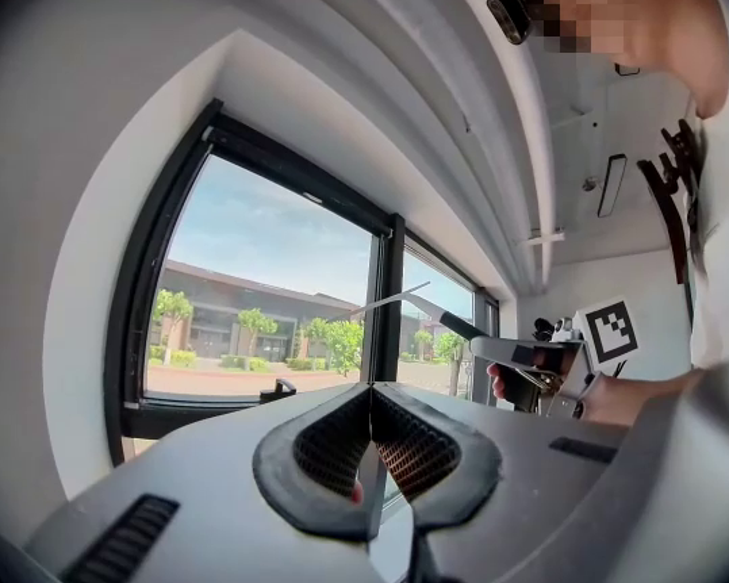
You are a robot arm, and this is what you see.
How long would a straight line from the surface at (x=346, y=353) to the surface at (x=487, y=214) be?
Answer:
1301 mm
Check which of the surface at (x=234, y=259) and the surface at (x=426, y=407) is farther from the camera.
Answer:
The surface at (x=234, y=259)
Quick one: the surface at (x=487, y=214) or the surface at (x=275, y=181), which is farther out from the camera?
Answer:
The surface at (x=487, y=214)
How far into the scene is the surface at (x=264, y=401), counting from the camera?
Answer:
557 mm
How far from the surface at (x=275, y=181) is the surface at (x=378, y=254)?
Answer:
550 mm
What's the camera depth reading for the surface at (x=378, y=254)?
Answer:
969 mm
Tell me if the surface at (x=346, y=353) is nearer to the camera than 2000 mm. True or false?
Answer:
True
